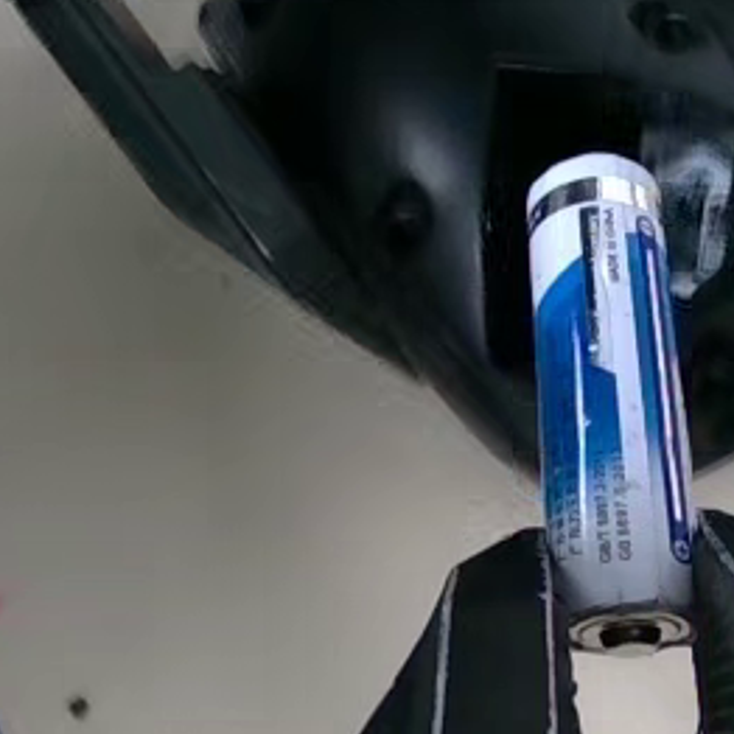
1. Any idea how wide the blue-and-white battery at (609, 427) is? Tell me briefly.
I'd estimate 1.3 cm.
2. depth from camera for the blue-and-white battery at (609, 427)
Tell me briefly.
Approximately 9.7 cm.
